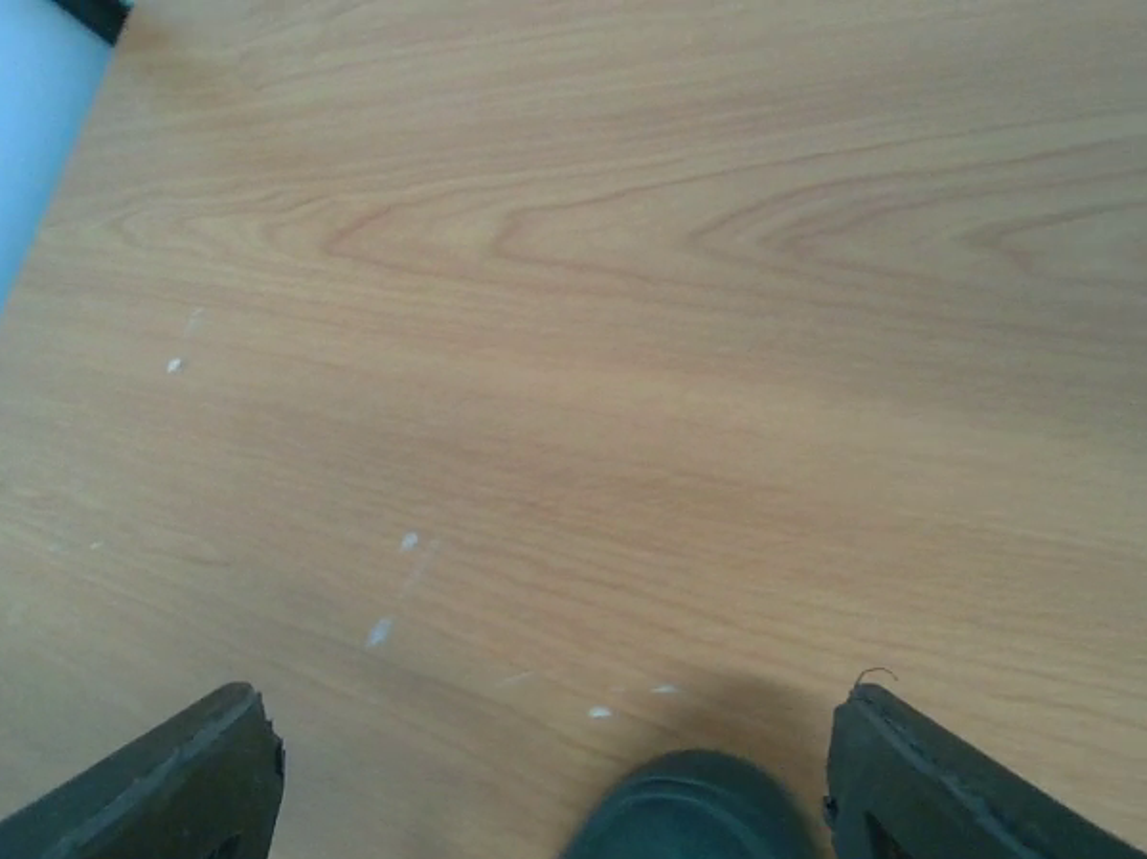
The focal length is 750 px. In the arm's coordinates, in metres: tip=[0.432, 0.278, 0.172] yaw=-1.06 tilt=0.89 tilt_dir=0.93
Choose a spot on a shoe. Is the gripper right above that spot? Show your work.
Shoe: at (699, 836)
Where the gripper would land: (785, 722)
Gap right in the picture ≈ -0.016 m
Gap up in the picture ≈ -0.029 m
Picture right, in the arm's axes = (cos(yaw), sin(yaw)) = (cos(-1.06), sin(-1.06)) = (0.489, -0.872)
Picture up, in the arm's axes = (-sin(yaw), cos(yaw)) = (0.872, 0.489)
Move = gap right · picture right + gap up · picture up = -0.016 · (0.489, -0.872) + (-0.029) · (0.872, 0.489) = (-0.033, 0.000) m
Goal = tip + move = (0.432, 0.278) + (-0.033, 0.000) = (0.399, 0.278) m
Length of the move = √((-0.033)² + 0.000²) = 0.033 m
Lined up (within 0.02 m)? 0.033 ≥ 0.02, so no
